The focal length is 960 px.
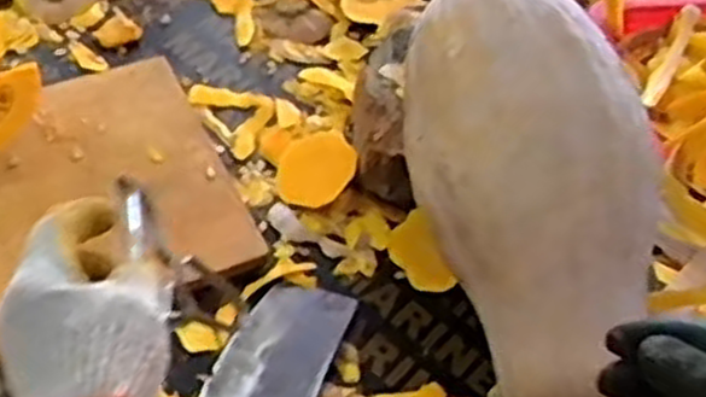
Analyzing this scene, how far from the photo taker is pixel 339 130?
982 mm

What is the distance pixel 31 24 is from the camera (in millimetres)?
1034

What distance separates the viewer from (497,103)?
0.71 meters

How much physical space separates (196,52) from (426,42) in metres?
0.36

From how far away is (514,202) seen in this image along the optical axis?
0.71 metres

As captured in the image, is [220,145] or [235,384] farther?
[220,145]

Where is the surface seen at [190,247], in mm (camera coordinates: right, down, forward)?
(-148, 45, 872)

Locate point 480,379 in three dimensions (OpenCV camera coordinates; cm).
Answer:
(10.7, 15.2, 83.0)

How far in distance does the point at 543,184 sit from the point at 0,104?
0.48m

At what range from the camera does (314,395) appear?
0.78m

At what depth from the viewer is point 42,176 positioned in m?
0.86

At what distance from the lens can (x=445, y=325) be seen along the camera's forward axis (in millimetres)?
868

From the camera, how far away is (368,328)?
847 mm

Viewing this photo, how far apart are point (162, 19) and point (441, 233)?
1.569 feet

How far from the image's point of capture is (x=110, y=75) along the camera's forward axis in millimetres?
968

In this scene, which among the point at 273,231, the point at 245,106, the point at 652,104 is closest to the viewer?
the point at 273,231

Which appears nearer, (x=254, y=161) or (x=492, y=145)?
(x=492, y=145)

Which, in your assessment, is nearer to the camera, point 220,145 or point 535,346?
point 535,346

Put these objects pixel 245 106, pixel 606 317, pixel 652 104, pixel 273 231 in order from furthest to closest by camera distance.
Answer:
1. pixel 652 104
2. pixel 245 106
3. pixel 273 231
4. pixel 606 317

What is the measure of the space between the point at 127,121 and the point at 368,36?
294mm

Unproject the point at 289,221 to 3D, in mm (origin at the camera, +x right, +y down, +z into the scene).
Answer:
(-60, 21, 895)

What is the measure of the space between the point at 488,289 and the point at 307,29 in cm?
44.9

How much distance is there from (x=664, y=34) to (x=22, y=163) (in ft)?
2.58
